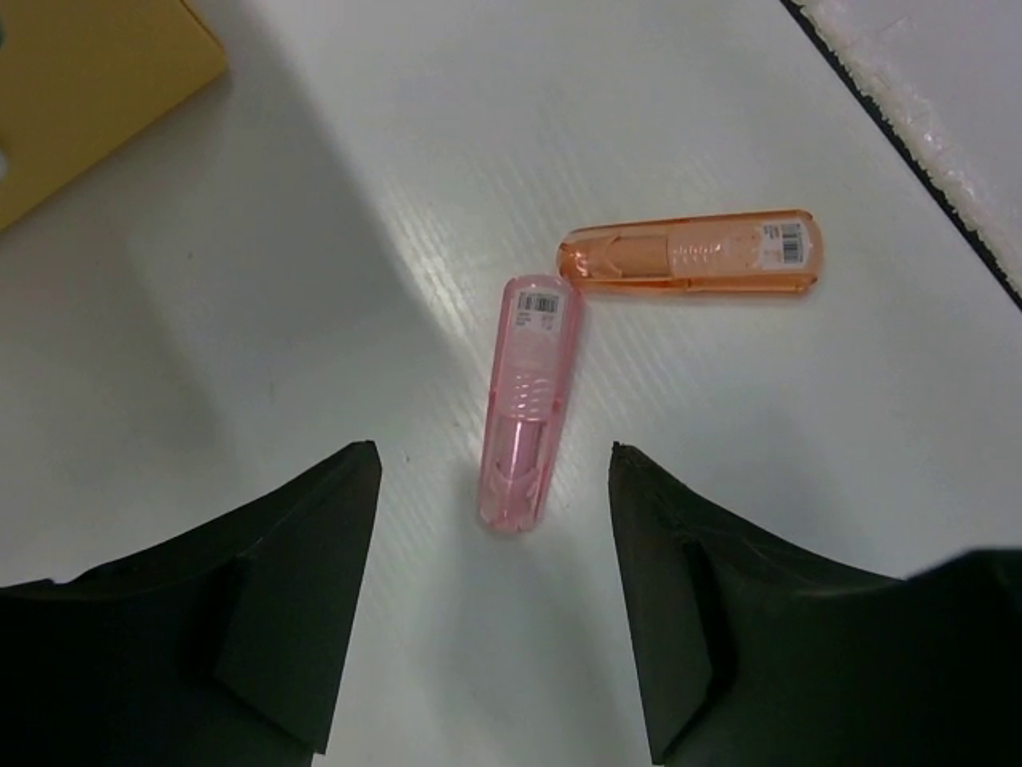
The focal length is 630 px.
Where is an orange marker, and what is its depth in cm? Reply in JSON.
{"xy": [690, 253], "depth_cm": 20.6}
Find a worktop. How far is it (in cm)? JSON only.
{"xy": [320, 240], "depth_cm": 23.6}
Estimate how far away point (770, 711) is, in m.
0.063
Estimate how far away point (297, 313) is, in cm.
23.3
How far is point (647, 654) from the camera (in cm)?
11.3
